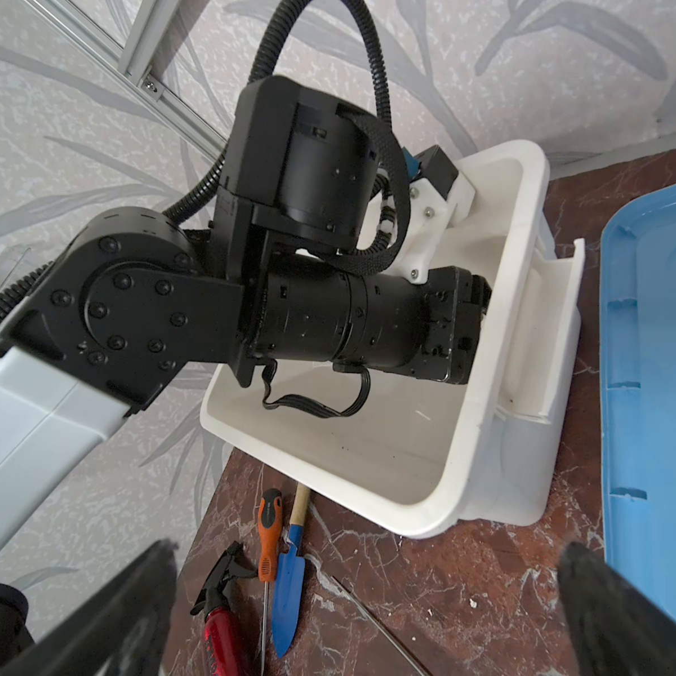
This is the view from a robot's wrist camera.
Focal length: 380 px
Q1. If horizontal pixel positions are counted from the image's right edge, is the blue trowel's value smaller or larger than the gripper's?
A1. Larger

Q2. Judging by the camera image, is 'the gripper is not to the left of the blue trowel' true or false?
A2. True

